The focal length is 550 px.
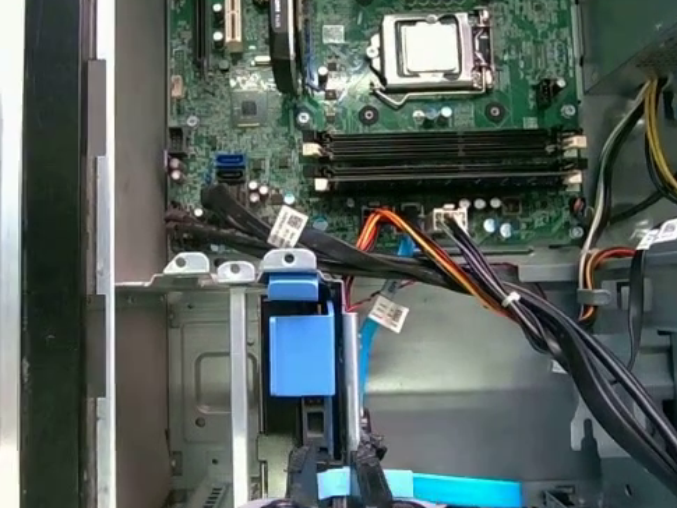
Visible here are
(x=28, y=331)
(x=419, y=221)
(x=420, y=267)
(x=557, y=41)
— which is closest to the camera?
(x=28, y=331)

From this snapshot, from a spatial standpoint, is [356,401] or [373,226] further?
[373,226]

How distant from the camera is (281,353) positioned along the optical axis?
7.03 inches

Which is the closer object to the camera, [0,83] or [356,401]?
[356,401]

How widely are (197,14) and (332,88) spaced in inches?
3.71

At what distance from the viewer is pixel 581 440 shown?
0.28 metres

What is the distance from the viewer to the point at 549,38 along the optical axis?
1.123ft

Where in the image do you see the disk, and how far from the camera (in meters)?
(302, 352), 0.179 meters

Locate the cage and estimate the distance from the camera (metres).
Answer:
(205, 349), 0.333 metres

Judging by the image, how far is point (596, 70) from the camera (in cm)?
33.6

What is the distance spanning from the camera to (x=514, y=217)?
1.088ft

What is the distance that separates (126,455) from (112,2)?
184 mm

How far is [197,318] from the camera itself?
33.4cm

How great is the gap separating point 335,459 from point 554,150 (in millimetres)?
230

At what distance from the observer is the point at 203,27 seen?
32.9 centimetres

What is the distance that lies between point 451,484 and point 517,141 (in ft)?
0.70

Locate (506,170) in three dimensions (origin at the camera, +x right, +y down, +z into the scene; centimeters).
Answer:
(9.5, -4.7, 32.2)

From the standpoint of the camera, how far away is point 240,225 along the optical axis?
26.7 cm

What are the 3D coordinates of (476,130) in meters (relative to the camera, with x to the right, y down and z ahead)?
(0.082, -0.073, 0.334)
